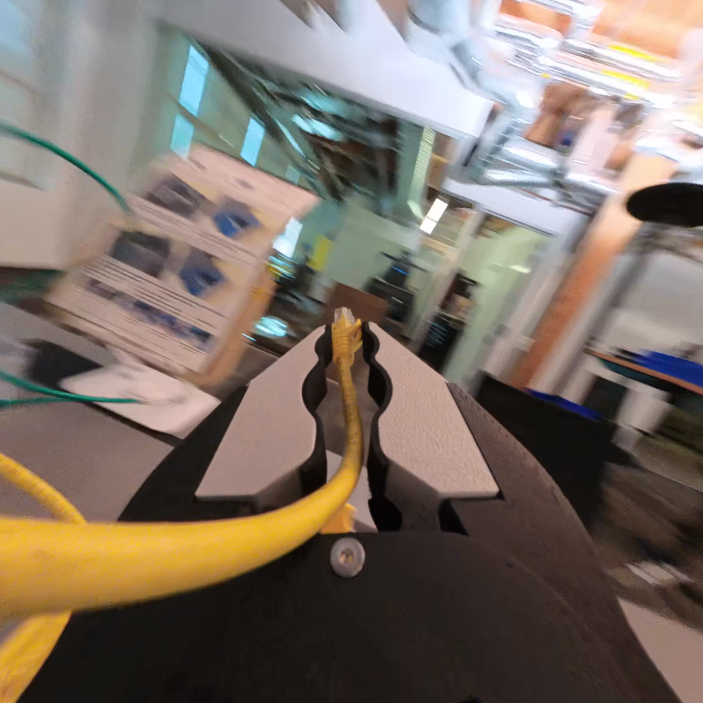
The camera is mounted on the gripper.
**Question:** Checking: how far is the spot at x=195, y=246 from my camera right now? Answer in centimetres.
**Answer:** Approximately 52 centimetres.

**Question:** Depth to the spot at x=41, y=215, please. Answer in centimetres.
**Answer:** Approximately 262 centimetres.

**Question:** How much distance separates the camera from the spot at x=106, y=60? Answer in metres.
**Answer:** Approximately 2.49 metres.

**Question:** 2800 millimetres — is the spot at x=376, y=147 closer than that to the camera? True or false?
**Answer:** False.

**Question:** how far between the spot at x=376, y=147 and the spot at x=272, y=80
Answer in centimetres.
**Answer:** Approximately 157 centimetres.

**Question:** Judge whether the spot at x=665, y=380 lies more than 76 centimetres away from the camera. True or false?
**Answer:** True.

